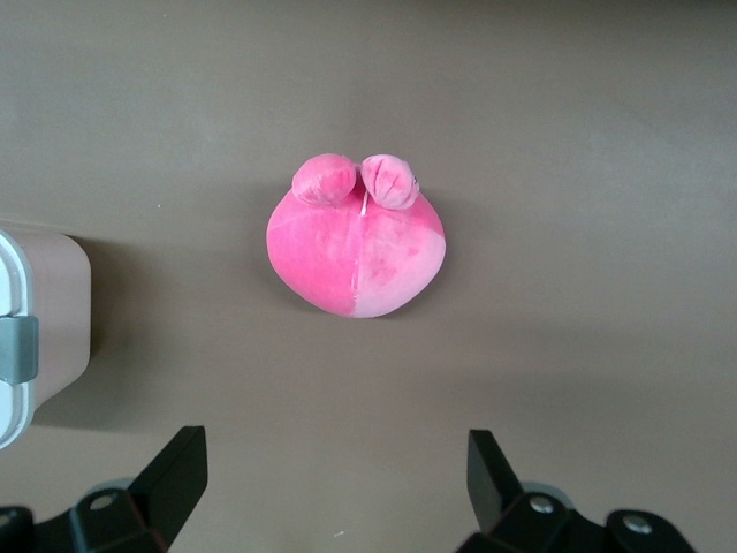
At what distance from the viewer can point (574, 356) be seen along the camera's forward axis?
0.564 metres

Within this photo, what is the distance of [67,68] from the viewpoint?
0.521 metres

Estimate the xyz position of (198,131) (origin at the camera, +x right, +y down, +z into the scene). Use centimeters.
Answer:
(-20.6, -17.5, 53.0)

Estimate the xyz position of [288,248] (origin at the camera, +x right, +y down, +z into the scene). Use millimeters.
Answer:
(-83, -30, 448)

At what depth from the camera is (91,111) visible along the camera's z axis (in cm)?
52.8

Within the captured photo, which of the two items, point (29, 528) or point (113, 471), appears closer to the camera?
point (29, 528)

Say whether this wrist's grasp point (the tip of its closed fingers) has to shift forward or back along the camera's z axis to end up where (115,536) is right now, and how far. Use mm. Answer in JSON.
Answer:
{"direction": "back", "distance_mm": 68}

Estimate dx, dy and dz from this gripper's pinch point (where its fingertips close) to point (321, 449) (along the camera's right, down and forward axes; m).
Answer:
(-0.055, 0.168, 0.427)

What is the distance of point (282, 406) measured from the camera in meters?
0.583

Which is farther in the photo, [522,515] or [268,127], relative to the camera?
[268,127]

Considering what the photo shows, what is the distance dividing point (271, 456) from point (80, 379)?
0.893ft

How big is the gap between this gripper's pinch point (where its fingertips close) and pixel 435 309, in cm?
40.6

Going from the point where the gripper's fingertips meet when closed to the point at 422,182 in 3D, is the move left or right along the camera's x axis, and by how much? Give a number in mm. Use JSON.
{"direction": "right", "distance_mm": 71}

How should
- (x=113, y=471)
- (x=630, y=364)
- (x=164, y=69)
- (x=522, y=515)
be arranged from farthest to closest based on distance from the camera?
1. (x=113, y=471)
2. (x=630, y=364)
3. (x=164, y=69)
4. (x=522, y=515)

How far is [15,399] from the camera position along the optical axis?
43.9 cm

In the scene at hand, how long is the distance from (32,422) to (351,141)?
0.563m

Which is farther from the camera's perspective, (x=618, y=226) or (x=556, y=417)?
(x=556, y=417)

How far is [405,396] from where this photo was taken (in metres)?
0.577

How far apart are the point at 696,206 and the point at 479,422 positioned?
14.75 inches

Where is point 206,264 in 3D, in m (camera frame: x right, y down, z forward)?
(-0.206, -0.017, 0.556)

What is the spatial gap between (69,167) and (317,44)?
336 millimetres

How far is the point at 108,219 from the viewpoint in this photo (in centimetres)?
54.9

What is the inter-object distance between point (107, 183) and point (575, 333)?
60.9 centimetres

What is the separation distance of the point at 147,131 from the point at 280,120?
0.528 ft

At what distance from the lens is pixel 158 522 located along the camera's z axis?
0.121m

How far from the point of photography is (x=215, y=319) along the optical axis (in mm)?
567

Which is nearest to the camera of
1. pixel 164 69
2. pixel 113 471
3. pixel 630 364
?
pixel 164 69
